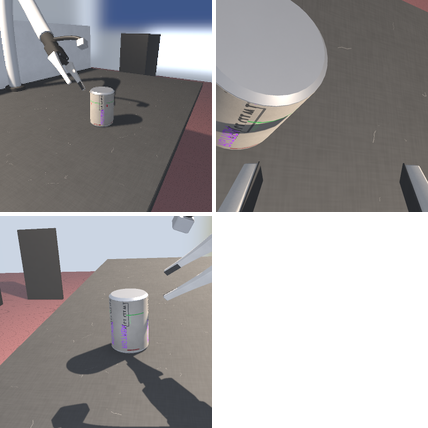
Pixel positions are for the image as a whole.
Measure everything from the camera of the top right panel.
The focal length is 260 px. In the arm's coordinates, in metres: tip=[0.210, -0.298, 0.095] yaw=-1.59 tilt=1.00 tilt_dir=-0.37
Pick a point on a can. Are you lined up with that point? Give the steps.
Can: pixel (251, 68)
Going straight down, the gripper lands at: (265, 191)
Offset right in the picture ≈ -0.041 m
Offset up in the picture ≈ 0.046 m
Picture right, in the arm's axes = (cos(yaw), sin(yaw)) = (cos(-1.59), sin(-1.59)) = (-0.019, -1.000)
Picture up, in the arm's axes = (-sin(yaw), cos(yaw)) = (1.000, -0.019)
Move = offset right * picture right + offset up * picture up = -0.041 * (-0.019, -1.000) + 0.046 * (1.000, -0.019) = (0.047, 0.040) m
New position = tip + move = (0.210, -0.298) + (0.047, 0.040) = (0.257, -0.258) m
Distance to move = sqrt(0.047^2 + 0.040^2) = 0.062 m
Lined up (within 0.02 m)? 0.062 >= 0.02, so no
